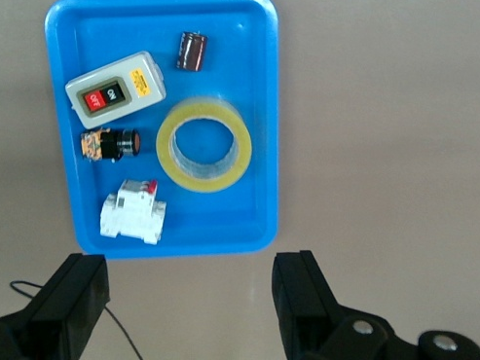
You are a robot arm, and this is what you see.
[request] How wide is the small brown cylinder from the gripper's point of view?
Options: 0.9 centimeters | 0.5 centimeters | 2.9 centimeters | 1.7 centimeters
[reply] 2.9 centimeters
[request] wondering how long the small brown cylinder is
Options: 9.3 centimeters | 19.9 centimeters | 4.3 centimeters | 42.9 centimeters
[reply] 4.3 centimeters
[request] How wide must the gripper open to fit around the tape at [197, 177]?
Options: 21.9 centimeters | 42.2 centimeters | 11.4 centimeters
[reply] 11.4 centimeters
